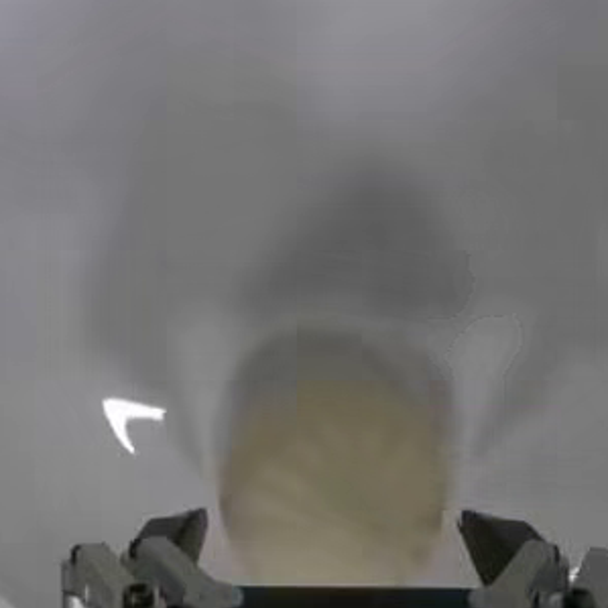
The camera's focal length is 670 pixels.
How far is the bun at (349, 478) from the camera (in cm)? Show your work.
True span ~ 8.5 cm
Endpoints: (224, 478), (446, 478)
Span in the image = 446 - 224 = 222 px
Depth = focal length * true span / span in the image = 670 * 8.5 / 222 = 25.7 cm
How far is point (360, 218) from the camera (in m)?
0.240
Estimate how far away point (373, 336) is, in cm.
24.7
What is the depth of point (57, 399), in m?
0.242
